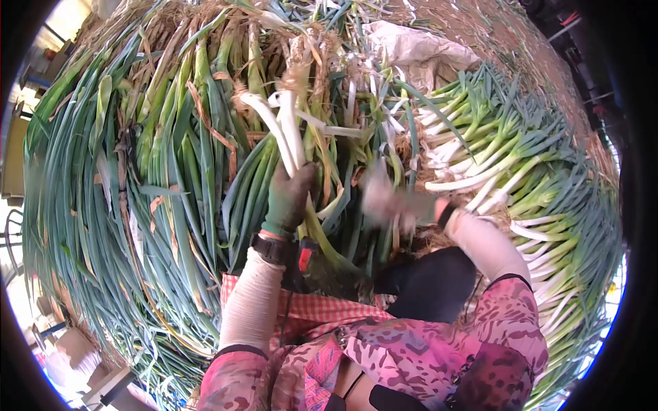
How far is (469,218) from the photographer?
312mm

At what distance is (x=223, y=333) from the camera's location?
10.09 inches

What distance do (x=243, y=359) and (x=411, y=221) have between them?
0.435 m

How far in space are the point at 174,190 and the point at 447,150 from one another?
0.812 m

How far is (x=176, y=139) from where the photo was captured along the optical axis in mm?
347

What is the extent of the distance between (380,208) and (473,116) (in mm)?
606

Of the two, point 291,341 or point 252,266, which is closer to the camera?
point 252,266

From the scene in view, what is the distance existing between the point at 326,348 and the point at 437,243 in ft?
1.666

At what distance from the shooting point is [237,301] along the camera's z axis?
0.273m

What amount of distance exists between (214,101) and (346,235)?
1.614 feet

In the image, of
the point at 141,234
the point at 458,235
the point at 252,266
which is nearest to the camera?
the point at 252,266

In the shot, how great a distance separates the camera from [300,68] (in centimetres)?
44.6

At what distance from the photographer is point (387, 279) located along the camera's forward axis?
2.142ft

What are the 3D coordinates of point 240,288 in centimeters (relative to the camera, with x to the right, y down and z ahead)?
(-11.3, 13.8, 28.2)

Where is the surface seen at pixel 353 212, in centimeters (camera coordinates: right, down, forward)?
(10.9, 4.4, 60.0)

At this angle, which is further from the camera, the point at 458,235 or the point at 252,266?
the point at 458,235

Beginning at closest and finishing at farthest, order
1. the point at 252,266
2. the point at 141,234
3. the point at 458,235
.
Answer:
the point at 252,266
the point at 458,235
the point at 141,234

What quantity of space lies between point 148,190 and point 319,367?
454 mm

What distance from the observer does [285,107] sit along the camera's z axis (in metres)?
0.346

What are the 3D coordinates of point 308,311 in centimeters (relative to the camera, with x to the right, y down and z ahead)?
(-1.3, 21.9, 36.0)

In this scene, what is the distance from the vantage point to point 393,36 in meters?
0.733

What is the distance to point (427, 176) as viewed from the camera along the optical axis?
60.9cm
